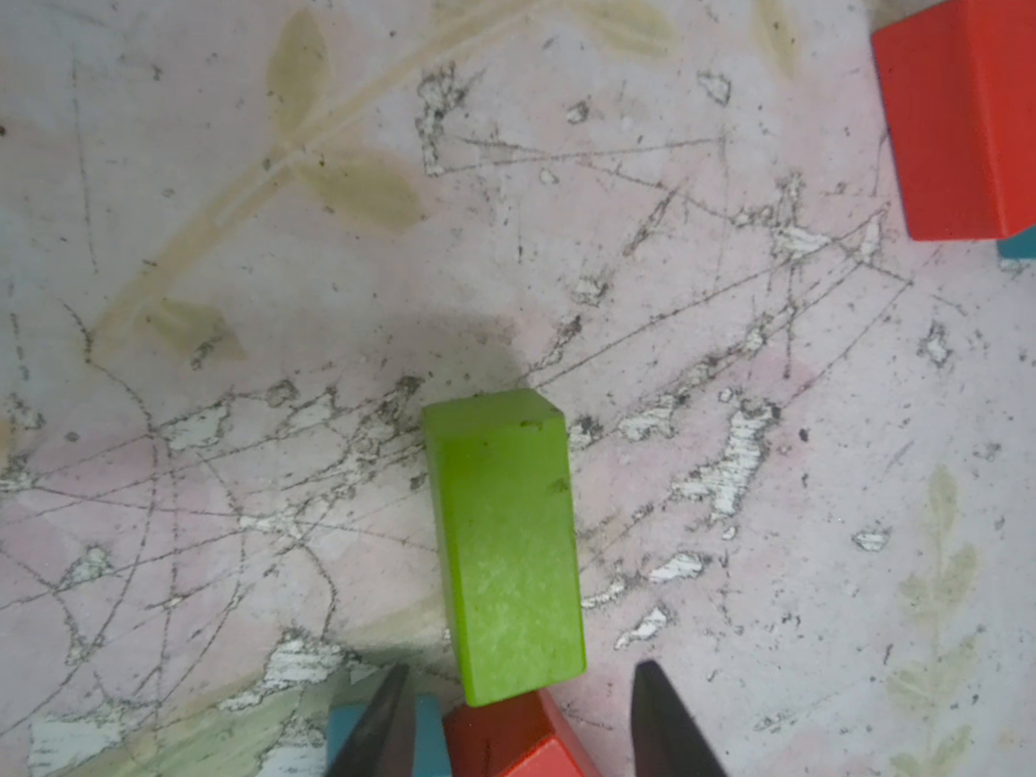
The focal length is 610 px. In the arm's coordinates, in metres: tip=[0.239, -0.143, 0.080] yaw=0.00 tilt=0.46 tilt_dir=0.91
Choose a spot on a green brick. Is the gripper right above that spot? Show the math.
Green brick: at (506, 547)
Where the gripper would land: (473, 583)
Offset right in the image ≈ 0.007 m
Offset up in the image ≈ 0.007 m
Image right, in the arm's axes = (cos(yaw), sin(yaw)) = (cos(0.00), sin(0.00)) = (1.000, 0.000)
Image up, in the arm's axes = (-sin(yaw), cos(yaw)) = (0.000, 1.000)
Move = offset right × image right + offset up × image up = 0.007 × (1.000, 0.000) + 0.007 × (0.000, 1.000) = (0.007, 0.007) m
Target = tip + move = (0.239, -0.143) + (0.007, 0.007) = (0.246, -0.136) m
Length of the move = √(0.007² + 0.007²) = 0.010 m
Lined up (within 0.02 m)? 0.010 < 0.02, so yes
